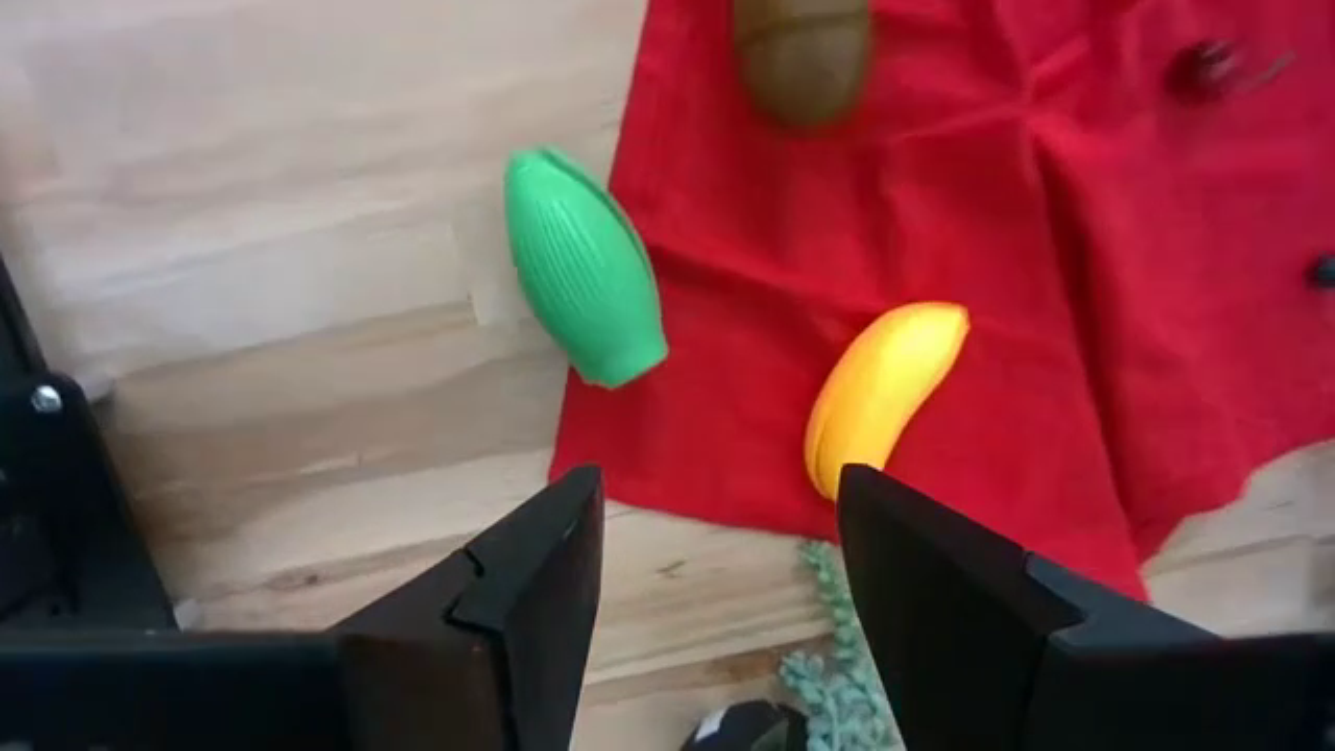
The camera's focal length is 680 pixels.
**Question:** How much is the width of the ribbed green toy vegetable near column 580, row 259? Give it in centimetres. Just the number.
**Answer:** 4.6

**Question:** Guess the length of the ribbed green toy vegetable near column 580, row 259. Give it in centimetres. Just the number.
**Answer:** 8.8

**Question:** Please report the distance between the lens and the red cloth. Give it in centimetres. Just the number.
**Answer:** 27.2

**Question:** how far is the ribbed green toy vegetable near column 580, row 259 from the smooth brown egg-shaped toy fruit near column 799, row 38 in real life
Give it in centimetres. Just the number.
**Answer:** 10.4

